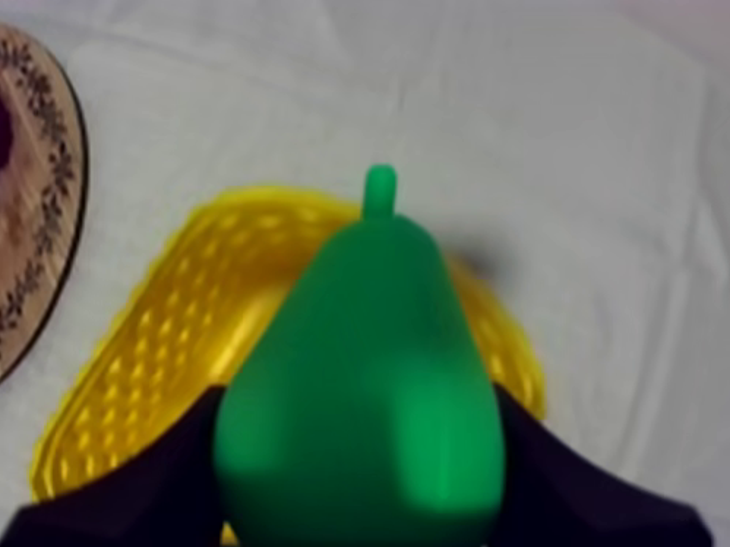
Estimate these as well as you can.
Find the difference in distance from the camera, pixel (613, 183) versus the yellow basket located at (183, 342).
77 mm

